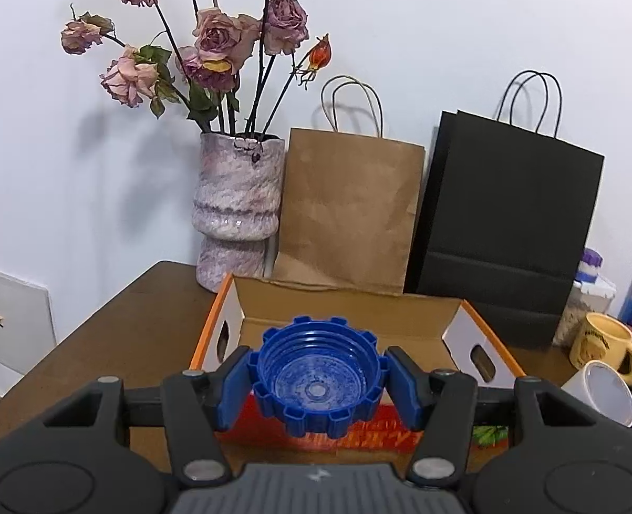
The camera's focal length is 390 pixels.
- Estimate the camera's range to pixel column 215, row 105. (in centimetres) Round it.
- 51 centimetres.
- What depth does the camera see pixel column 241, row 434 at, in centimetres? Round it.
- 32 centimetres.
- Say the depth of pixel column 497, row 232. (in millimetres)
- 518 millimetres.
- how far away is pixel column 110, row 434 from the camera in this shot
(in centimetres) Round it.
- 7 centimetres.
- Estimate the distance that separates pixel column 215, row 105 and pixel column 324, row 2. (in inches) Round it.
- 10 inches.
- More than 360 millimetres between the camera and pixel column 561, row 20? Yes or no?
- Yes.
